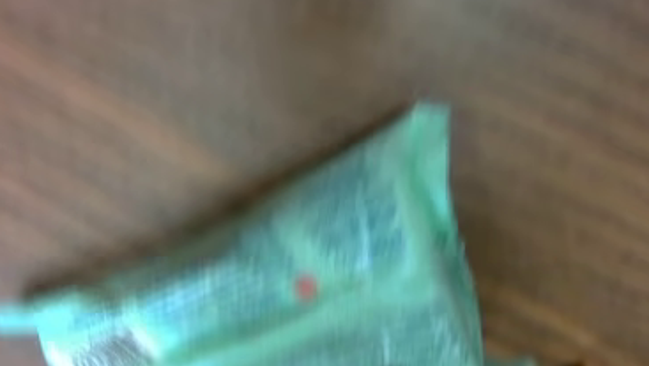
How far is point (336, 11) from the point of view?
0.489ft

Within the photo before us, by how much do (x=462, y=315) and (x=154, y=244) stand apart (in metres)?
0.091

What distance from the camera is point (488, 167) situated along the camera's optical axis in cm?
15.8

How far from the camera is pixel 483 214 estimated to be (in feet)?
0.528

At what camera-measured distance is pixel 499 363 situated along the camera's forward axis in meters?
0.172

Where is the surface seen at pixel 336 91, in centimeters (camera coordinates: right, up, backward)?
(0.4, 2.4, -15.4)

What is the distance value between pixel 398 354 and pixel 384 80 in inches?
2.99

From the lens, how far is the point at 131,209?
0.162 meters

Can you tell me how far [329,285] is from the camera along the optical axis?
0.151 m

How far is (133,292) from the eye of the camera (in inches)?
6.40

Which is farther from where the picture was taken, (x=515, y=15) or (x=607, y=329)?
(x=607, y=329)

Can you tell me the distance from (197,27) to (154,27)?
1.1 centimetres

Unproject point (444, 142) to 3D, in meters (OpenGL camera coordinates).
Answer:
(0.033, 0.011, -0.156)

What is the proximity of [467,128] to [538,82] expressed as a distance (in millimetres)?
22

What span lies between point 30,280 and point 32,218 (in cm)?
1.9

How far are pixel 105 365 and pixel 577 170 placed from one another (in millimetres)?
143

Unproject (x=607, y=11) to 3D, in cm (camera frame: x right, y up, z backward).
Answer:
(7.4, 4.5, -14.8)

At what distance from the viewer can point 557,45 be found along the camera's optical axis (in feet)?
0.492

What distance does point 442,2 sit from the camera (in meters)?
0.148
